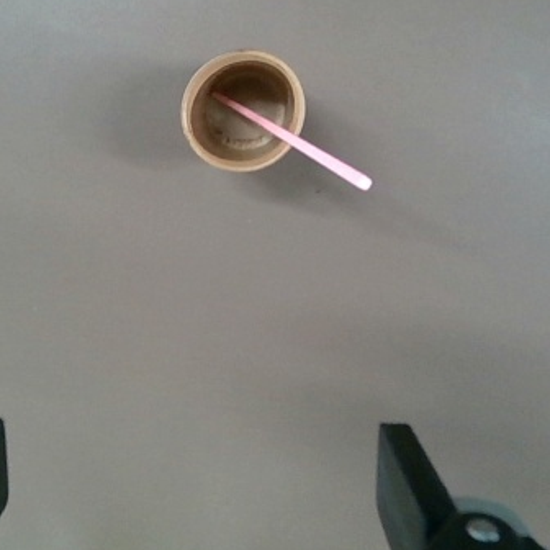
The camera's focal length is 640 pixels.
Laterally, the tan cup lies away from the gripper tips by 1.7 inches to the right.
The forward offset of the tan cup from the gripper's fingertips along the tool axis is 14.9 inches.
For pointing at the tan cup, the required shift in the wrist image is up.
